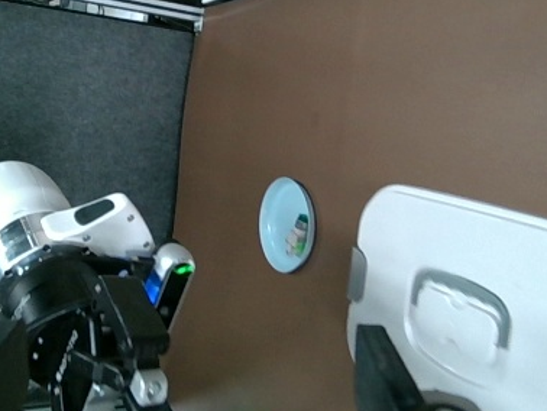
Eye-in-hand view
Q: Let me know the depth of the box at 520,311.
A: Looks like 0.49 m.
Q: Left or right of the claw is the box at 520,311?
A: It's right for the box at 520,311.
